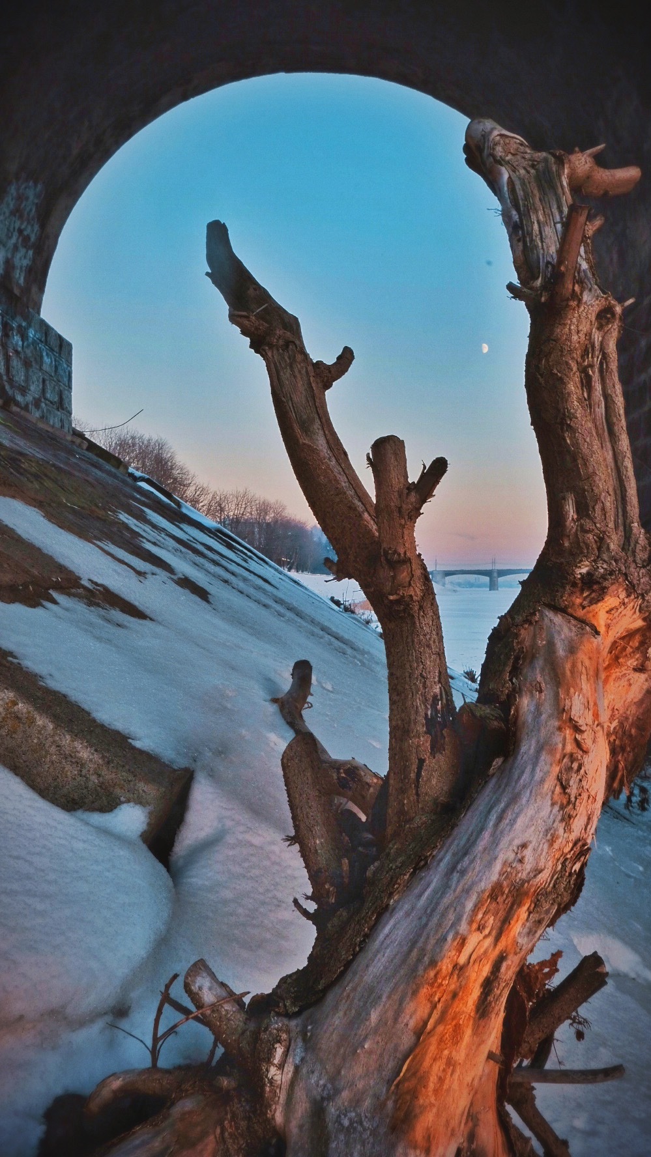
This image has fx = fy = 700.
From where this photo was taken, how far away is the tree fork located at <359, 536> (cm)? 118.2
Now find how far the twig located at <565, 1075> is from the tree fork located at <359, 536>. Use cm. 83.2
the twig located at <565, 1075> vs the spot at pixel <305, 437>, which is further away spot at pixel <305, 437>
What distance separates the spot at pixel <501, 946> from the camera (cm)? 89.9
So how far away from us is the spot at pixel <577, 344> in this picture (cm)? 125.5
Please report the distance between the lens and the spot at pixel <407, 933>. Use cm. 90.1
